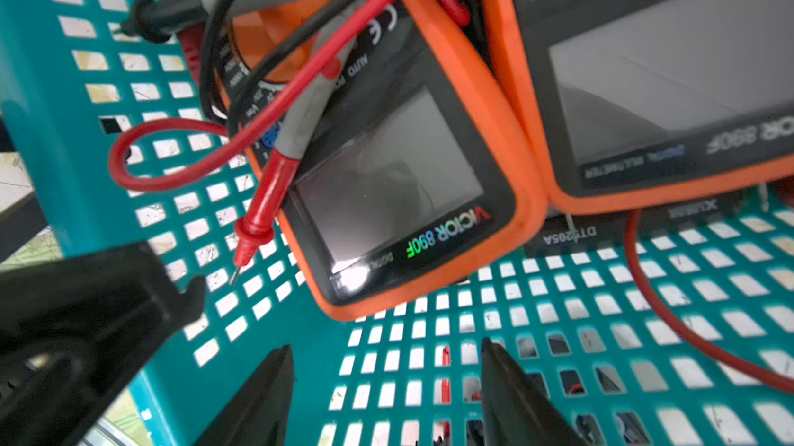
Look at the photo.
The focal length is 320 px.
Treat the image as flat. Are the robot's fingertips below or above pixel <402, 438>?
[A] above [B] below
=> A
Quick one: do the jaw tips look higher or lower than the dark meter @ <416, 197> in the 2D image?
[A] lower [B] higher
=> A
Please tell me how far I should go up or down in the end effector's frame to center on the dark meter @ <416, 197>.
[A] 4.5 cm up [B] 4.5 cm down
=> A
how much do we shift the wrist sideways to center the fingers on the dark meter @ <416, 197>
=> 0.9 cm right
